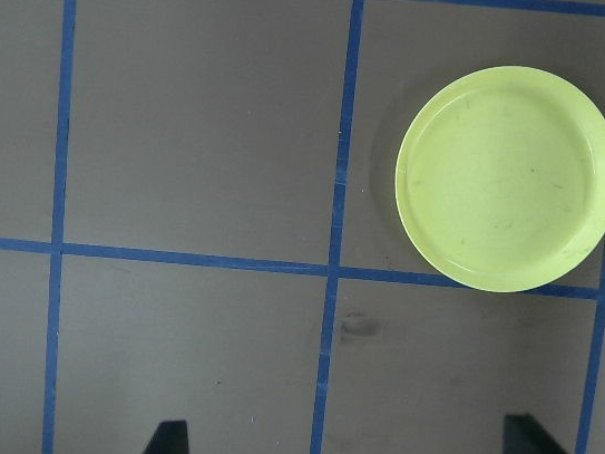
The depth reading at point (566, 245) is 439 mm.
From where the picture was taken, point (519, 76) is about 423 mm away.
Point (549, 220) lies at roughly 441 mm from the camera.
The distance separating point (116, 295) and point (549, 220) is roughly 383 mm.
